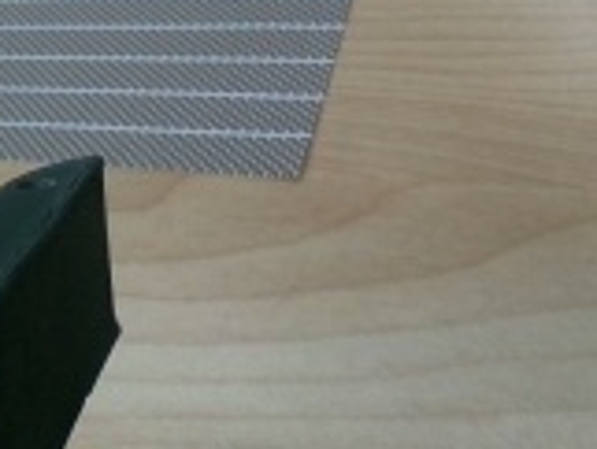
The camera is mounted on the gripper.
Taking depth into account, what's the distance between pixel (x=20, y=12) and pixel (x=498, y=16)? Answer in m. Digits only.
0.151
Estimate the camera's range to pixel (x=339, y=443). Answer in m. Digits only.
0.157
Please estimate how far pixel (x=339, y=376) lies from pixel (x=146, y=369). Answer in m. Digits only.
0.042
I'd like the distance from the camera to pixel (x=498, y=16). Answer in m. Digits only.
0.205
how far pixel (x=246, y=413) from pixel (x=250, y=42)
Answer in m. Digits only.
0.105
